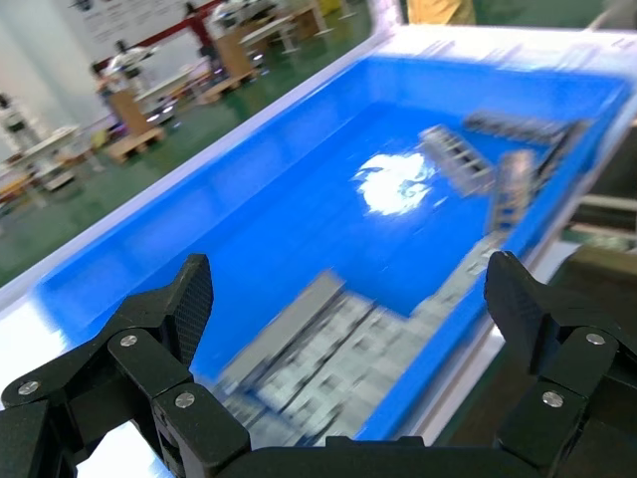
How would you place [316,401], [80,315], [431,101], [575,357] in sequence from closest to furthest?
1. [575,357]
2. [316,401]
3. [80,315]
4. [431,101]

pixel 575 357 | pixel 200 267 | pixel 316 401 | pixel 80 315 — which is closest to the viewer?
pixel 575 357

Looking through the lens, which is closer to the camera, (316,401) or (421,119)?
(316,401)

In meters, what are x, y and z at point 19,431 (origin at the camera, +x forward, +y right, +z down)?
(0.078, -0.055, 0.035)

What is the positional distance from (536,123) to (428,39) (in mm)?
305

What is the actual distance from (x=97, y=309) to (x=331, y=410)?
262mm

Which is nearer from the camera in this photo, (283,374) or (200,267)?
(200,267)

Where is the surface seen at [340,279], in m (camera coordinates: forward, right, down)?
(0.378, 0.020, 0.035)

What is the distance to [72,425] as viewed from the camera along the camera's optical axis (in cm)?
9.5

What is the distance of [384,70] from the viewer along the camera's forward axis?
580 millimetres

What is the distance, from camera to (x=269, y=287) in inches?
15.39

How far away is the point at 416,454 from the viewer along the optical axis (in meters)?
0.07

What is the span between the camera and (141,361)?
0.10 metres

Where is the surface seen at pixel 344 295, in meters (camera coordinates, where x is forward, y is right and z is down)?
(0.354, 0.022, 0.046)

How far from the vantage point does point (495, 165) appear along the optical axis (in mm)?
443

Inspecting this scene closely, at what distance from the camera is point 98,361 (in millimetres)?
104

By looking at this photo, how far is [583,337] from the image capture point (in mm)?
102

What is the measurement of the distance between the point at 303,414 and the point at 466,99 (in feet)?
1.35

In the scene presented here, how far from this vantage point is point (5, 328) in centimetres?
43.0

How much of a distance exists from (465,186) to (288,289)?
0.20 meters

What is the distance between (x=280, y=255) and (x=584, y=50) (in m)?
0.49

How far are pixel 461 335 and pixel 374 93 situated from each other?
0.43m

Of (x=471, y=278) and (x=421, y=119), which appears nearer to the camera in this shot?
(x=471, y=278)
